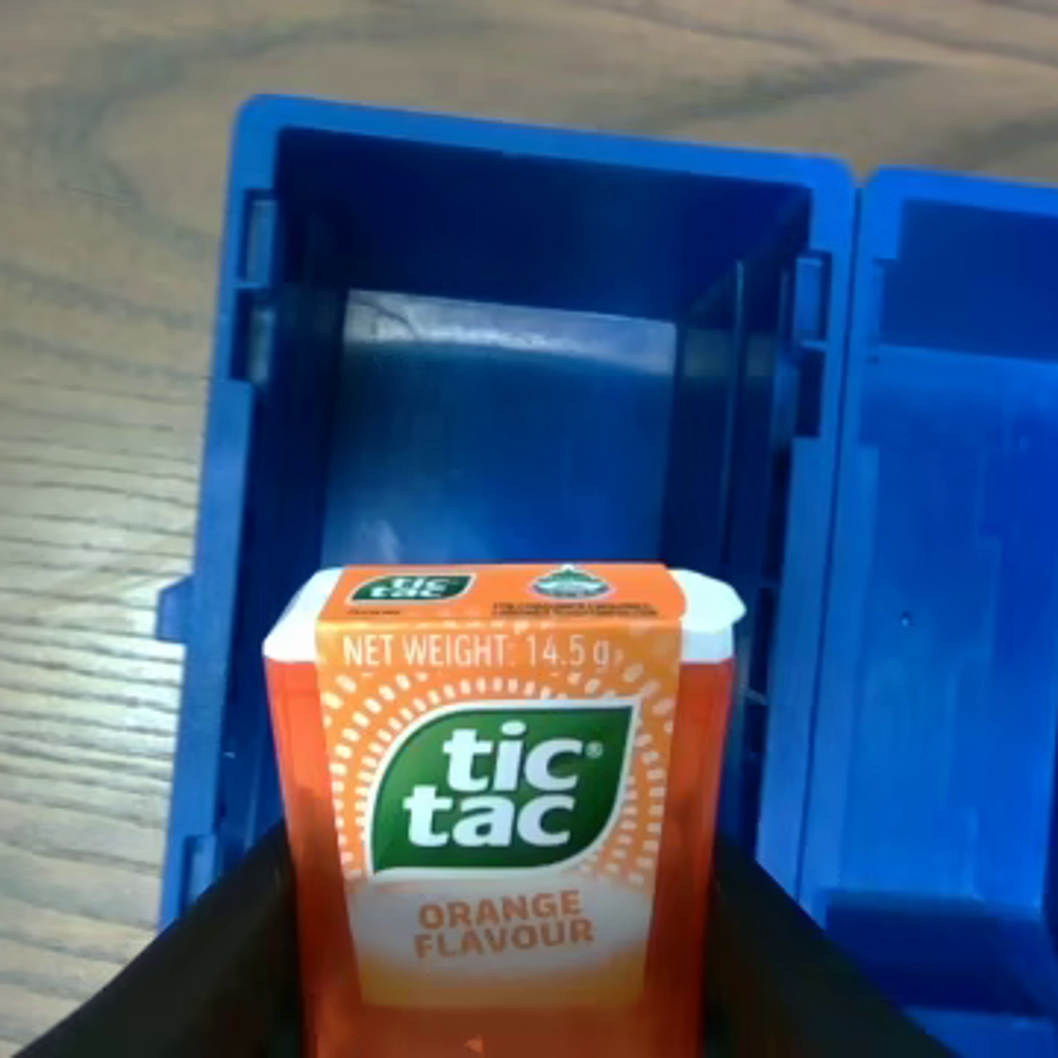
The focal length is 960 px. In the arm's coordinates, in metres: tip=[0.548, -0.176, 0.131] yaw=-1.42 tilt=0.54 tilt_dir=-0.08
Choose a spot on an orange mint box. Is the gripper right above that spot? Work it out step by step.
Orange mint box: pixel (509, 794)
Where the gripper would land: (484, 884)
Offset right in the image ≈ 0.001 m
Offset up in the image ≈ 0.014 m
Image right, in the arm's axes = (cos(yaw), sin(yaw)) = (cos(-1.42), sin(-1.42)) = (0.150, -0.989)
Image up, in the arm's axes = (-sin(yaw), cos(yaw)) = (0.989, 0.150)
Move = offset right × image right + offset up × image up = 0.001 × (0.150, -0.989) + 0.014 × (0.989, 0.150) = (0.014, 0.001) m
New position = tip + move = (0.548, -0.176) + (0.014, 0.001) = (0.562, -0.175) m
Length of the move = √(0.014² + 0.001²) = 0.014 m
Lined up (within 0.02 m)? 0.014 < 0.02, so yes
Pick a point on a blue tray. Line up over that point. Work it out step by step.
Blue tray: pixel (533, 139)
Where the gripper would land: (484, 884)
Offset right in the image ≈ 0.010 m
Offset up in the image ≈ 0.100 m
Image right, in the arm's axes = (cos(yaw), sin(yaw)) = (cos(-1.42), sin(-1.42)) = (0.150, -0.989)
Image up, in the arm's axes = (-sin(yaw), cos(yaw)) = (0.989, 0.150)
Move = offset right × image right + offset up × image up = 0.010 × (0.150, -0.989) + 0.100 × (0.989, 0.150) = (0.100, 0.005) m
New position = tip + move = (0.548, -0.176) + (0.100, 0.005) = (0.648, -0.171) m
Length of the move = √(0.100² + 0.005²) = 0.100 m
Lined up before the move (within 0.02 m)? 0.100 ≥ 0.02, so no
